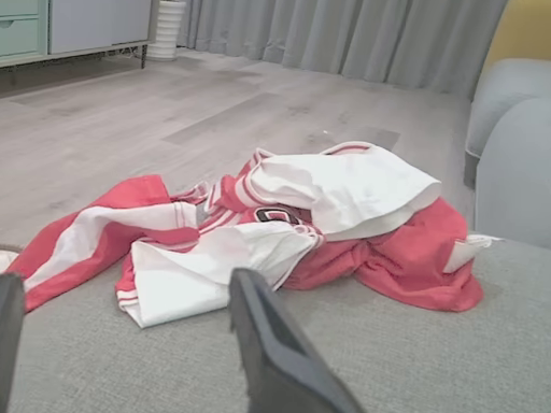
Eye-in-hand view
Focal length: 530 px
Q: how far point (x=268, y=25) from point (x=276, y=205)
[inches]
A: 150.7 in
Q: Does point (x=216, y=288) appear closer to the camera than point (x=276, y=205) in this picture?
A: yes
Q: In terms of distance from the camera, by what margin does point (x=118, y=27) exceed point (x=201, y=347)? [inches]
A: 96.0 in
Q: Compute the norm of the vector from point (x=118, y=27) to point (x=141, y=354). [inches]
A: 109.1 in
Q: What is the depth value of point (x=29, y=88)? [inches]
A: 90.6 in
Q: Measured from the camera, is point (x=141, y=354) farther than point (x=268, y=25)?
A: no
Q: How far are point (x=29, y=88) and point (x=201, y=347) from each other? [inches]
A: 92.5 in
